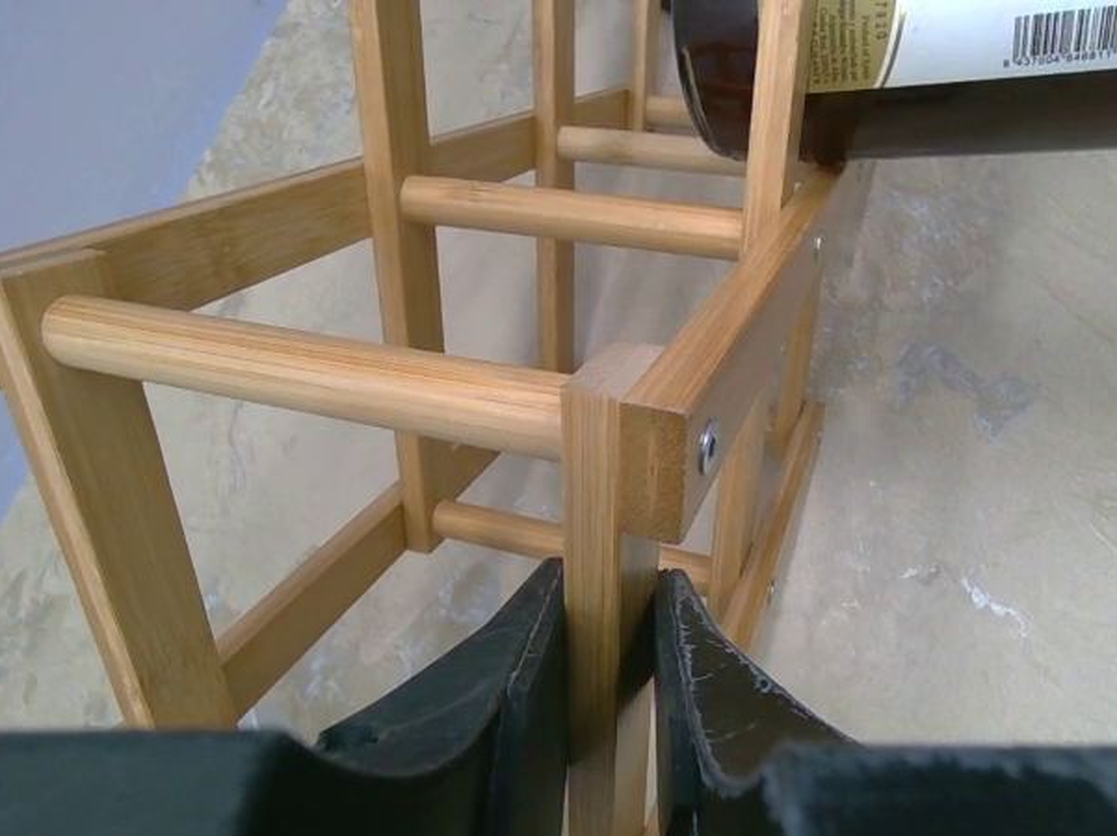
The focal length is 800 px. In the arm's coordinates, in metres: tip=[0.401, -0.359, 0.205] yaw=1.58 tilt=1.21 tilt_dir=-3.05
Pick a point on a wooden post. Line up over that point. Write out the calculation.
Wooden post: at (612, 613)
Going straight down, the gripper lands at: (617, 581)
Offset right in the picture ~ 0.007 m
Offset up in the picture ~ -0.011 m
Picture right, in the arm's axes = (cos(yaw), sin(yaw)) = (cos(1.58), sin(1.58)) = (-0.009, 1.000)
Picture up, in the arm's axes = (-sin(yaw), cos(yaw)) = (-1.000, -0.009)
Move = offset right * picture right + offset up * picture up = 0.007 * (-0.009, 1.000) + (-0.011) * (-1.000, -0.009) = (0.011, 0.007) m
New position = tip + move = (0.401, -0.359) + (0.011, 0.007) = (0.412, -0.352) m
Distance to move = sqrt(0.011**2 + 0.007**2) = 0.013 m
Lined up already (within 0.02 m)? 0.013 < 0.02, so yes
